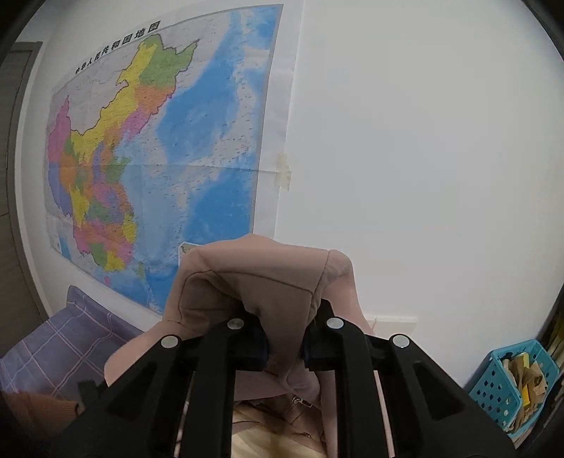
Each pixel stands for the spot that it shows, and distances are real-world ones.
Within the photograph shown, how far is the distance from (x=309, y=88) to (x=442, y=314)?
415mm

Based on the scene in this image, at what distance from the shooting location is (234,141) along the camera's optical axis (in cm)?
27.1

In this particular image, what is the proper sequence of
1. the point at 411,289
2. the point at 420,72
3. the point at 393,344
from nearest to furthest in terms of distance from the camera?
the point at 393,344, the point at 420,72, the point at 411,289

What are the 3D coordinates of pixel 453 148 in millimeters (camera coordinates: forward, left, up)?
(220, -238, 112)

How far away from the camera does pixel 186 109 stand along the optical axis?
0.268m

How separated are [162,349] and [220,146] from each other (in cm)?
26.9

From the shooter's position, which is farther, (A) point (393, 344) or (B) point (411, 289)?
(B) point (411, 289)

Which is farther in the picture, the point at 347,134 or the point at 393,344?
the point at 347,134

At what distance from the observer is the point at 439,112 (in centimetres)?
21.2

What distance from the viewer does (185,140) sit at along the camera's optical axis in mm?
281

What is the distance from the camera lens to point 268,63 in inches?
9.18

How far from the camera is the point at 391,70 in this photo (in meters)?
0.210

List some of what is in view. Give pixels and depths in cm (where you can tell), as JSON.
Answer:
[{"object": "blue perforated basket", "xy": [508, 384]}, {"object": "pinkish-tan garment", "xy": [254, 282], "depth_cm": 8.1}, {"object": "large wall map", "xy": [159, 159], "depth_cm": 29.6}]

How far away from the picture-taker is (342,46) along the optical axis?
0.694ft

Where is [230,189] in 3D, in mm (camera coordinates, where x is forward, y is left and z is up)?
(291, 73, 53)

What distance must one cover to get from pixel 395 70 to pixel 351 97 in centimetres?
8.4

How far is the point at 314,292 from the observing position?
0.080 metres

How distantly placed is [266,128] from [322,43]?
15.2 cm
